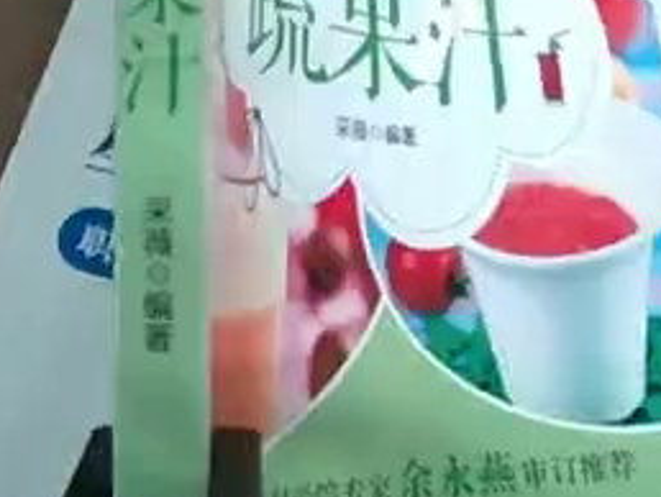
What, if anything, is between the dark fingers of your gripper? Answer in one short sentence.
The green spine of a book is between your dark gripper fingers.
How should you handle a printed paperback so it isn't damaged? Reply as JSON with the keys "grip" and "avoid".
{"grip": "firm but gentle, keeping the pages closed", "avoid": "bending the cover or creasing the pages"}
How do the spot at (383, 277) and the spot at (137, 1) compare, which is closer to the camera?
The spot at (137, 1).
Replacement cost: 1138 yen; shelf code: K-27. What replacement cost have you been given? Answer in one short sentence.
The replacement cost is 1138 yen.
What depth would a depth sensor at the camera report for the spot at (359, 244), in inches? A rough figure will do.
Approximately 8 in.
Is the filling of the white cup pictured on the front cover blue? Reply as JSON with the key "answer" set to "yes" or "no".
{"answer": "no"}
